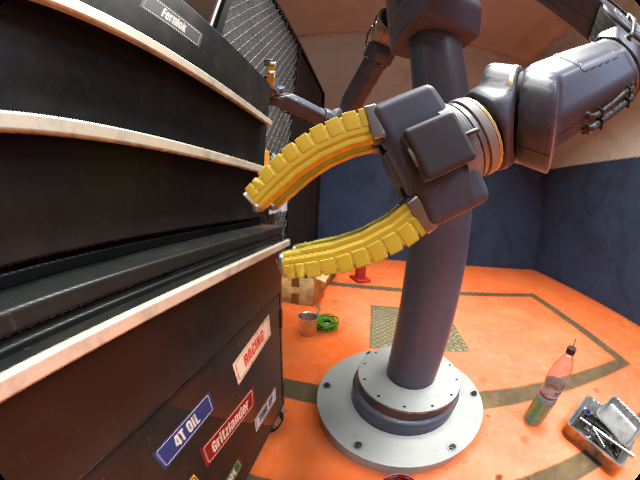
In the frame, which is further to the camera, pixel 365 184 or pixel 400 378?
pixel 365 184

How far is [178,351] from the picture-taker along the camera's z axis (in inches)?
6.88

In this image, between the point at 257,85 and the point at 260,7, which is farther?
the point at 260,7

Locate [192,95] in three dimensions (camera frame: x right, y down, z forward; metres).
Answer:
(-0.141, -0.160, 0.204)

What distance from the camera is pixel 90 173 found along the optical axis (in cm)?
10.9

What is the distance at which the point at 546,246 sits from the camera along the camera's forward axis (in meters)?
1.99

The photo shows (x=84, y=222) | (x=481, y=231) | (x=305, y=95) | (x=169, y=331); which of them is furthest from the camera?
(x=481, y=231)

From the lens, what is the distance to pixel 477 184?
0.13 m

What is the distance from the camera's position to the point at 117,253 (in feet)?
0.48

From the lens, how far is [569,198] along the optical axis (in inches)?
61.15

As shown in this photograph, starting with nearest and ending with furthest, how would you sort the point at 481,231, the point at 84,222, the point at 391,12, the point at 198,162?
the point at 84,222 → the point at 198,162 → the point at 391,12 → the point at 481,231

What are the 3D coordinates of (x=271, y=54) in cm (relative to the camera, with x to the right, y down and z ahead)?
(-28.3, -108.3, 108.1)

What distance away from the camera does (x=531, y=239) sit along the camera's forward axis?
2184 millimetres

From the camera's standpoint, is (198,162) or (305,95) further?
(305,95)

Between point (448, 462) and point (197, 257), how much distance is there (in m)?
0.71

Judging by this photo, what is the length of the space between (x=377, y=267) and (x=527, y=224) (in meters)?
2.07

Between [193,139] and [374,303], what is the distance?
1.39 meters

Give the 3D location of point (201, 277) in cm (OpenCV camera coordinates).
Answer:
(-10.3, 3.3, 18.9)

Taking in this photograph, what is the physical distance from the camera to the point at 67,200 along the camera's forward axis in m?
0.09

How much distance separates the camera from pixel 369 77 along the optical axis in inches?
29.82

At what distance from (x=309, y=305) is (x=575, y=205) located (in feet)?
9.39

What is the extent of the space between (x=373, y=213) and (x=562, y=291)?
2.25m

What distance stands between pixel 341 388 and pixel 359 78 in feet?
3.62
